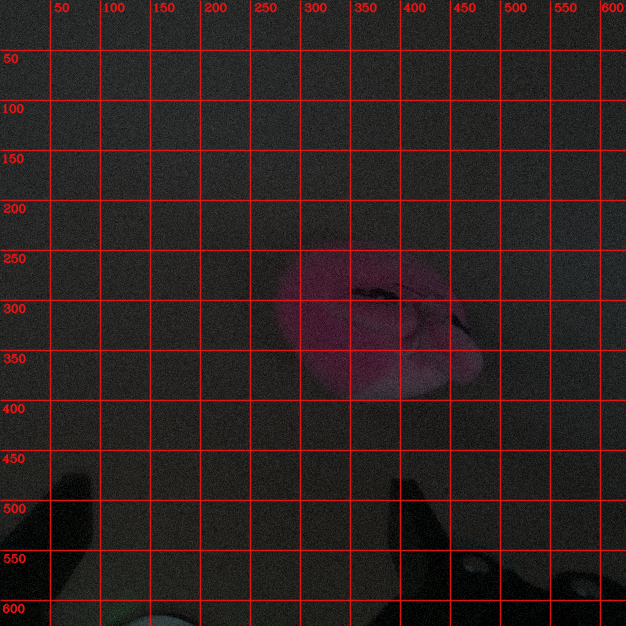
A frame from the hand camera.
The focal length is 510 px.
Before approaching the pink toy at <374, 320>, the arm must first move 8 centimeters right and 4 centimeters up.
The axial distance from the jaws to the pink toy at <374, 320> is 20 centimeters.
